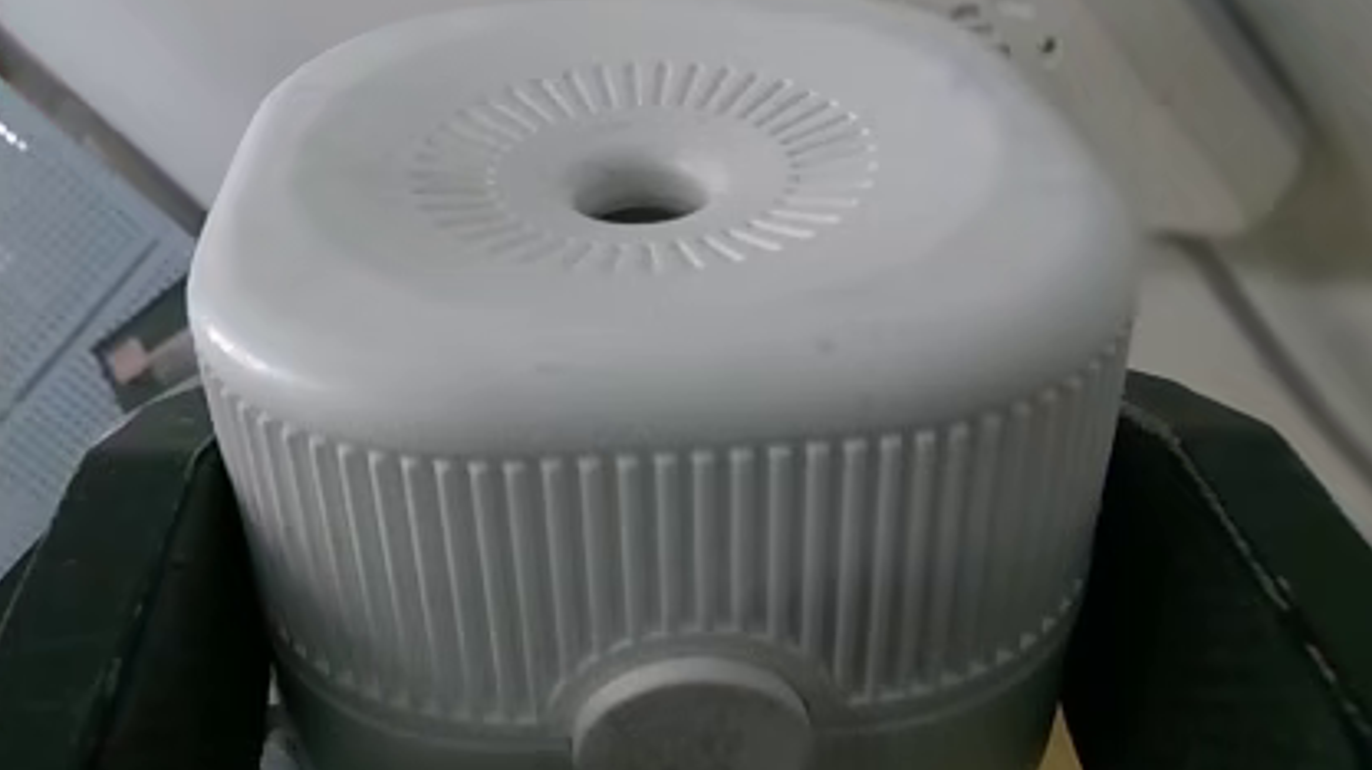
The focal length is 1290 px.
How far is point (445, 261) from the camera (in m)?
0.072
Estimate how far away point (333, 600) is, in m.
0.072
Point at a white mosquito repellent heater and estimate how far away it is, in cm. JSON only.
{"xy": [662, 343], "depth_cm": 6.4}
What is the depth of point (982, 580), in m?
0.069
